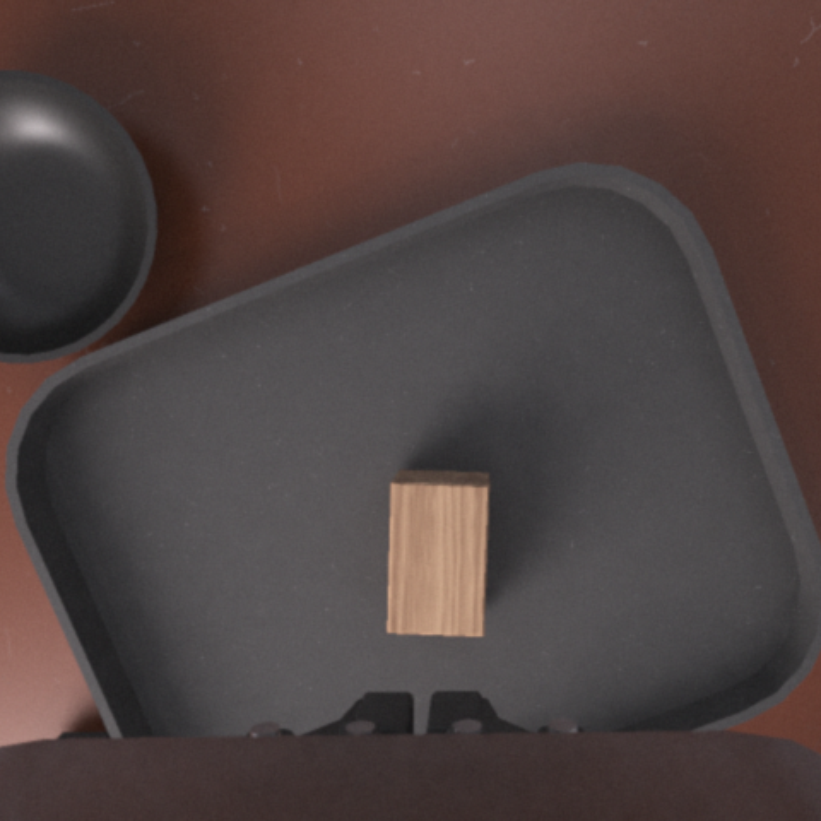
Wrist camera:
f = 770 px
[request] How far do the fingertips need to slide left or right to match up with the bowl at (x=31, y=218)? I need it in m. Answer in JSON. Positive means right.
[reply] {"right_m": -0.149}
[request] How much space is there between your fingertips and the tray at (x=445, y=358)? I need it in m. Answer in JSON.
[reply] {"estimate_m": 0.158}
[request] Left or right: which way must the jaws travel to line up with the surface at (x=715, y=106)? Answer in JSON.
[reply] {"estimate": "right"}
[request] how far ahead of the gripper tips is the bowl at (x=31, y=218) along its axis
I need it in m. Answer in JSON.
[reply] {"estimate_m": 0.138}
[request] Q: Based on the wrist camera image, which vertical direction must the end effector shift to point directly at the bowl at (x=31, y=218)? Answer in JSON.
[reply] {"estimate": "up"}
